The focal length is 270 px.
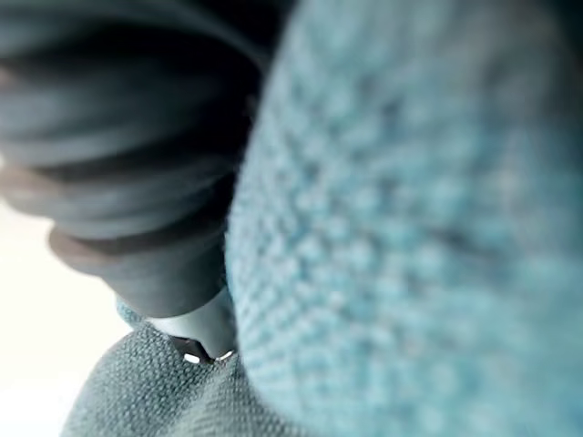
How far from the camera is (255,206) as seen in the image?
0.180 ft

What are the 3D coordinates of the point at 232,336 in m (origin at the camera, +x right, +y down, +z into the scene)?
(-0.017, 0.034, 0.088)

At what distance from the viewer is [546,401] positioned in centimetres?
4.7

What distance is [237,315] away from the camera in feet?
0.199

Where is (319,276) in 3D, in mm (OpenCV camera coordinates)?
(6, 8, 46)

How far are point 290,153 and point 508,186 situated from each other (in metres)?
0.040

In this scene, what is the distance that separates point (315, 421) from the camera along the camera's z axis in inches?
2.10

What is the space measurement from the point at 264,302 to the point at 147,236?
32 millimetres

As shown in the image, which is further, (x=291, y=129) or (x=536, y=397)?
(x=291, y=129)

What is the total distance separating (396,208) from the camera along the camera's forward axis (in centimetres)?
5.9

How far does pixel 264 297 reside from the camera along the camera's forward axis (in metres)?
0.058

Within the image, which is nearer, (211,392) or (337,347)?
(337,347)

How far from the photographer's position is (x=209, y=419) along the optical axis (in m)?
0.073

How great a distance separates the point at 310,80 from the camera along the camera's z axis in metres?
0.064

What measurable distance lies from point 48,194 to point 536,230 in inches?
3.62

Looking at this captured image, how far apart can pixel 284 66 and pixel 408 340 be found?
60 millimetres

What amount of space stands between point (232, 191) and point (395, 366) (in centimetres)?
5.3

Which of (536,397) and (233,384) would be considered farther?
(233,384)

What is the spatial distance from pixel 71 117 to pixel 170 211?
0.025m

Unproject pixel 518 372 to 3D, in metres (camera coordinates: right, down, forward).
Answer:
(0.043, 0.026, 0.050)

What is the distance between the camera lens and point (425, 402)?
0.193 feet
